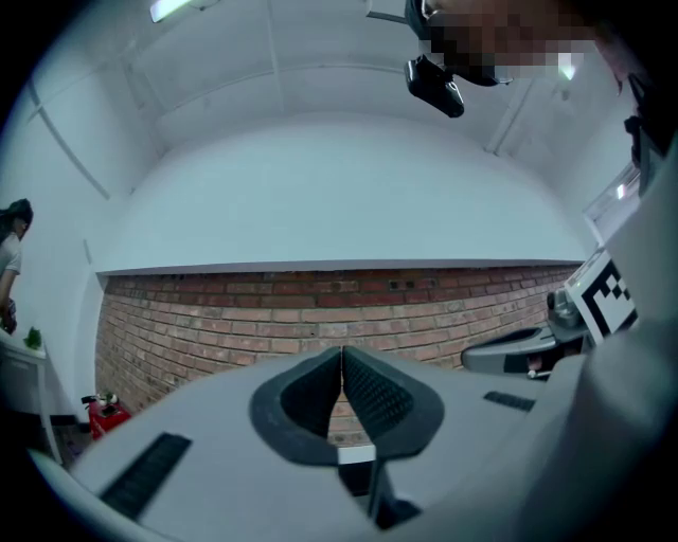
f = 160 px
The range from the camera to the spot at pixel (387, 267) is 60 centimeters.
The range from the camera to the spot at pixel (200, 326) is 55 centimeters.
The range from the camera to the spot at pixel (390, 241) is 56 centimeters.
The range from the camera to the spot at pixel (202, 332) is 54 centimeters.
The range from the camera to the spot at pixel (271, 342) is 55 centimeters.
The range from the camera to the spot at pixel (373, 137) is 89 centimeters.
